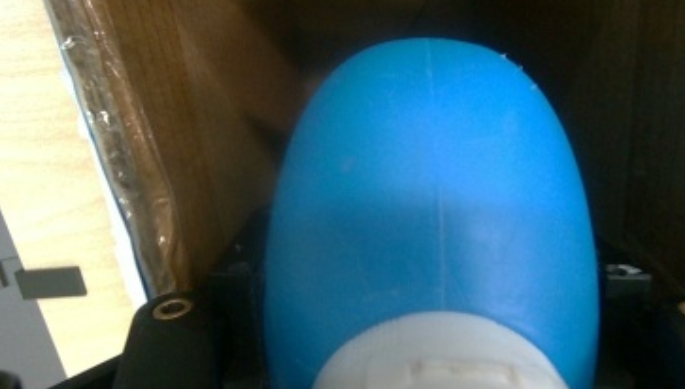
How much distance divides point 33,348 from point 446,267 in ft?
1.16

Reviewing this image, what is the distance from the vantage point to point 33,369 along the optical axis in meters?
0.31

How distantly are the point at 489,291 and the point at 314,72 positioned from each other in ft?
0.59

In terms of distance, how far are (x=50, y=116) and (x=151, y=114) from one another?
22.8 centimetres

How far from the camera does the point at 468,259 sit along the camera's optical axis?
6.4 cm

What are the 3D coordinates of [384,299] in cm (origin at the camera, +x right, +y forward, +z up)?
(0.7, 6.5, -1.7)

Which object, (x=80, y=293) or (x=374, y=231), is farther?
(x=80, y=293)

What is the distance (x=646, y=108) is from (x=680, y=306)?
0.04 m

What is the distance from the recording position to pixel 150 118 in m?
0.07

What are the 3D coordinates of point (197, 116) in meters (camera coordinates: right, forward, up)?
(-0.031, 0.091, 0.017)

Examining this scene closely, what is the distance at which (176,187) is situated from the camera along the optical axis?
0.08m

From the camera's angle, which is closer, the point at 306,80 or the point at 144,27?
the point at 144,27

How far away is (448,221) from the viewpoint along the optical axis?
6.5 centimetres

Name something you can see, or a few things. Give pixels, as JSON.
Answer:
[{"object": "white cap", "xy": [444, 382]}]

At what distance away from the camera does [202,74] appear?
3.73 inches

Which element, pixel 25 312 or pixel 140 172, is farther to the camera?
pixel 25 312

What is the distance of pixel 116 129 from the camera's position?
0.217 feet

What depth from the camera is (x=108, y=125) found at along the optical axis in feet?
0.22
